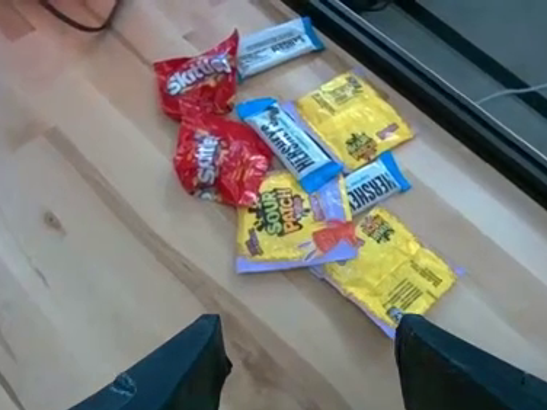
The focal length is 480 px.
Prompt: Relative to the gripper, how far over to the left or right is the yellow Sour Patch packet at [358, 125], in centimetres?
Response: right by 5.4

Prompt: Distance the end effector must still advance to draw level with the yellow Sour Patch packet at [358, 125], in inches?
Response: 11.0

